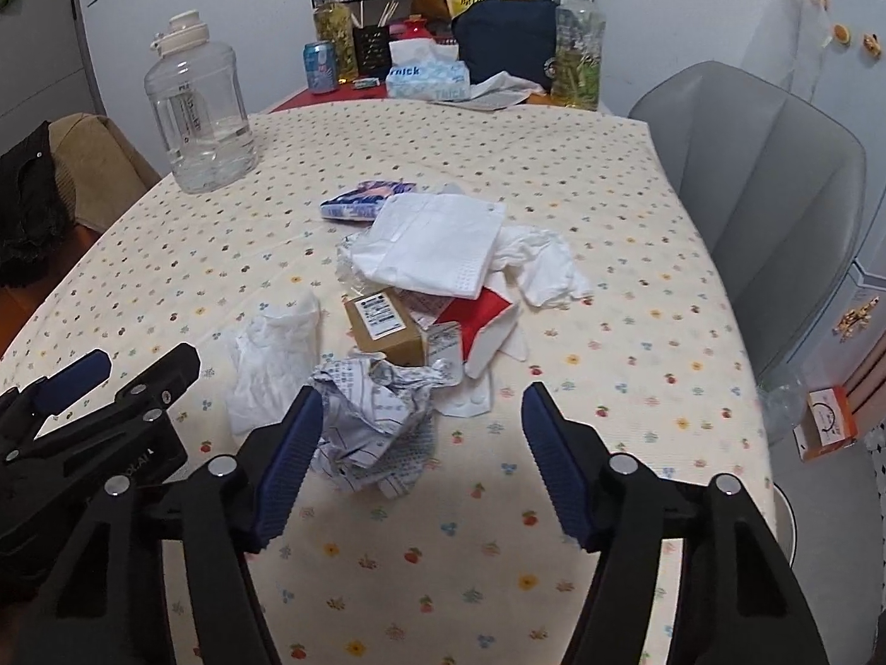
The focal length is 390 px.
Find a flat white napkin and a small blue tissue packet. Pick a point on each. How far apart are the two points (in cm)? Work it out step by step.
Flat white napkin: at (437, 241), depth ≈ 22.1 cm
Small blue tissue packet: at (361, 200), depth ≈ 30.4 cm
Gap across the image ≈ 7.2 cm
Depth gap = 30.4 − 22.1 = 8.3 cm
Straight-line distance = √(gap across the image² + depth gap²) = √(7.2² + 8.3²) = 11.0 cm
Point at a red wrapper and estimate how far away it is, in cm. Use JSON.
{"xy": [481, 314], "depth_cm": 20.3}
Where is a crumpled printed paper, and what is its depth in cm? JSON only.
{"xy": [380, 418], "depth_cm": 12.5}
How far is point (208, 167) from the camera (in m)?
0.41
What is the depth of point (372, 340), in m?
0.21
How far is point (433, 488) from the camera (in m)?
0.17
